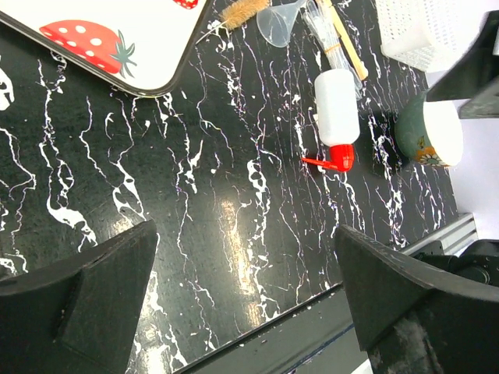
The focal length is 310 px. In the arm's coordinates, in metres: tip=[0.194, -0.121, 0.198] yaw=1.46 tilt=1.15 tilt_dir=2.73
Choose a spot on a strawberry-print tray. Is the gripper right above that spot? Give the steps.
Strawberry-print tray: at (134, 43)
Spot straight below the gripper: (141, 238)
Error right in the image ~ -0.027 m
Error up in the image ~ 0.206 m
Image right, in the arm's axes = (cos(yaw), sin(yaw)) = (cos(1.46), sin(1.46)) = (0.111, 0.994)
Image up, in the arm's axes = (-sin(yaw), cos(yaw)) = (-0.994, 0.111)
Move = error right * image right + error up * image up = -0.027 * (0.111, 0.994) + 0.206 * (-0.994, 0.111) = (-0.208, -0.004) m
New position = tip + move = (0.194, -0.121) + (-0.208, -0.004) = (-0.014, -0.125) m
Length of the move = sqrt((-0.208)**2 + (-0.004)**2) = 0.208 m
Lined up (within 0.02 m)? 0.208 >= 0.02, so no
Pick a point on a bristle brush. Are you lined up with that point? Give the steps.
Bristle brush: at (228, 15)
Spot straight below the gripper: (141, 238)
Error right in the image ~ 0.080 m
Error up in the image ~ 0.287 m
Image right, in the arm's axes = (cos(yaw), sin(yaw)) = (cos(1.46), sin(1.46)) = (0.111, 0.994)
Image up, in the arm's axes = (-sin(yaw), cos(yaw)) = (-0.994, 0.111)
Move = error right * image right + error up * image up = 0.080 * (0.111, 0.994) + 0.287 * (-0.994, 0.111) = (-0.276, 0.111) m
New position = tip + move = (0.194, -0.121) + (-0.276, 0.111) = (-0.082, -0.010) m
Length of the move = sqrt((-0.276)**2 + 0.111**2) = 0.297 m
Lined up (within 0.02 m)? 0.297 >= 0.02, so no
